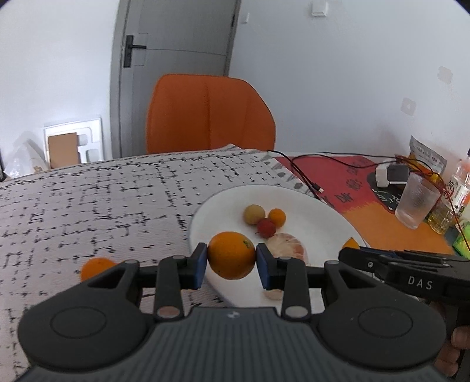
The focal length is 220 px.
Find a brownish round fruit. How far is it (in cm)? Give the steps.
Pixel: (253, 212)
Edges: (244, 221), (261, 207)
Span in pixels = √((261 - 244)² + (221 - 207)²) = 22 px
Physical span ≈ 2.8 cm
Depth = focal length · physical span / span in pixels = 220 · 2.8 / 22 = 28.0 cm
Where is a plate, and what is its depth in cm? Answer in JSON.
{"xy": [322, 230], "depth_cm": 27.8}
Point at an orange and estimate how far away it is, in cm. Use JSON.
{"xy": [95, 266], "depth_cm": 15.4}
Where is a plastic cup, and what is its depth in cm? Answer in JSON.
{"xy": [420, 197], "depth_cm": 33.2}
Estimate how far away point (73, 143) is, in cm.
121.1
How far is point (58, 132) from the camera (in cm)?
113.0
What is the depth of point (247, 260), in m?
0.135
